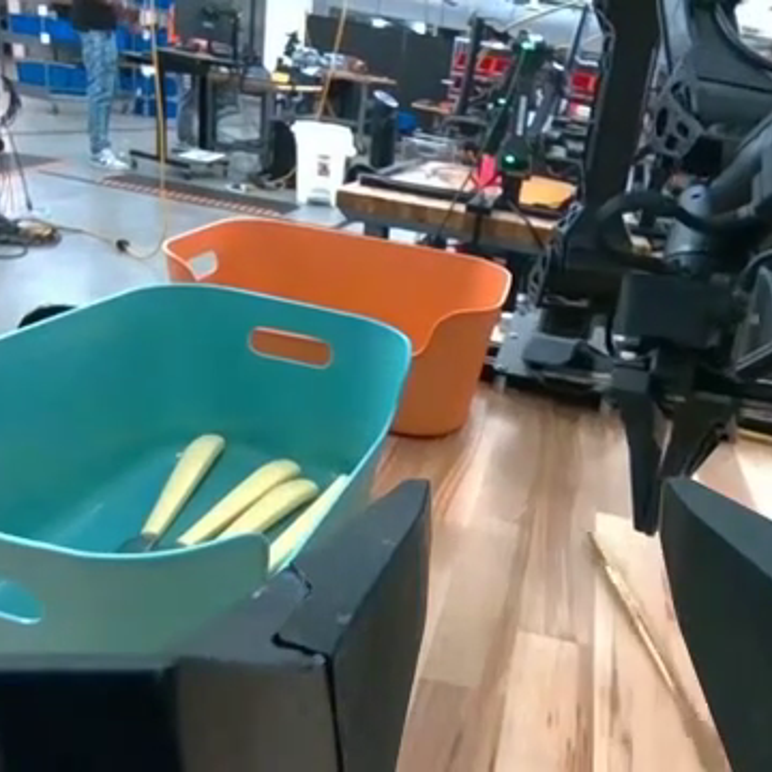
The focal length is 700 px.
Find: distance between gripper tips and the wooden-handled utensil near (200, 453). 0.415 m
